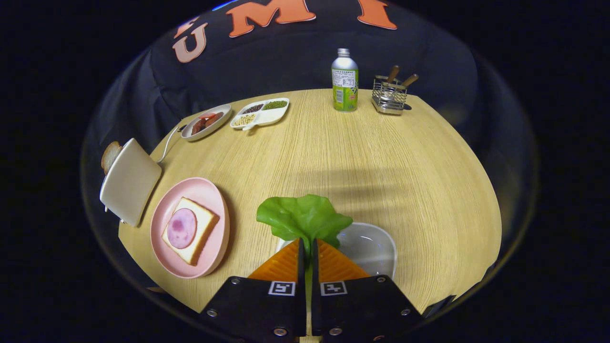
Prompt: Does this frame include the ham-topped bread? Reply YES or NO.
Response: YES

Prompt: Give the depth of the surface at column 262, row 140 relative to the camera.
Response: 12.9 inches

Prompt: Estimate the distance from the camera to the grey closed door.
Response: Grey closed door not visible

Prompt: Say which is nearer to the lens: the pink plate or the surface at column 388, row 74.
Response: The pink plate

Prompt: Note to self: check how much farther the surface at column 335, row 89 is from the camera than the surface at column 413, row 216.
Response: 4.9 inches

